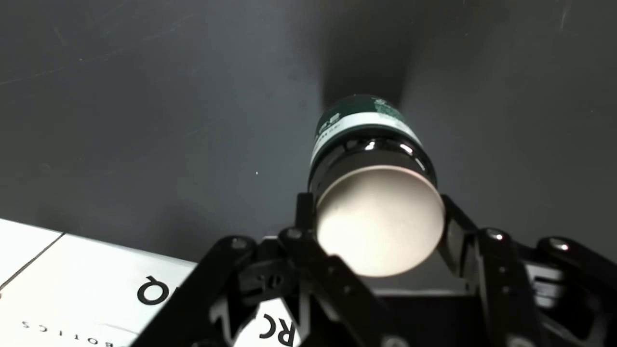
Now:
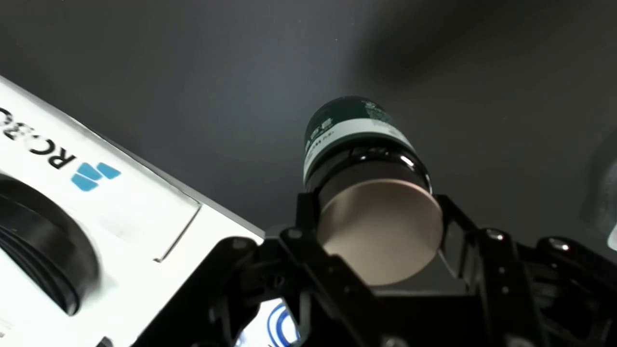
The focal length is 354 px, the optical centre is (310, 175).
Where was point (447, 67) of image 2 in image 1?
out of view
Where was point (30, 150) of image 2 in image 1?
[260, 337]
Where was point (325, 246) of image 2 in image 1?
moved
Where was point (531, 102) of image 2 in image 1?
out of view
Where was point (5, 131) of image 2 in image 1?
hidden
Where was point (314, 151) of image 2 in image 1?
moved
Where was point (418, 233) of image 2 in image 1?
moved
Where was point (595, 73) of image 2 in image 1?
out of view
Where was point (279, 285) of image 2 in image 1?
on the gripper
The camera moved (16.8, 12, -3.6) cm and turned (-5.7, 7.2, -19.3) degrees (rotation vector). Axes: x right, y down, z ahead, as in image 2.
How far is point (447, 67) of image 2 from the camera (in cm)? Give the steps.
In image 1: out of view, so can't triangulate
Estimated depth ≈ 33.3 cm
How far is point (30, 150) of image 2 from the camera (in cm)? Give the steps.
In image 1: (260, 337)
Lens distortion: small
Corrected for the turn = (260, 337) rotated by (5.7, -7.2, 19.3) degrees = (172, 269)
Disparity in x = 172 - 30 = 142 px
Pixels from centre = 172 - 310 = -138 px
Depth = (focal length · move right - pixels from centre · move ahead) / disparity = (354 · 16.8 - (-138) · (-3.6)) / 142 = (5947.2 - 496.8) / 142 = 5450.4 / 142 = 38.4 cm
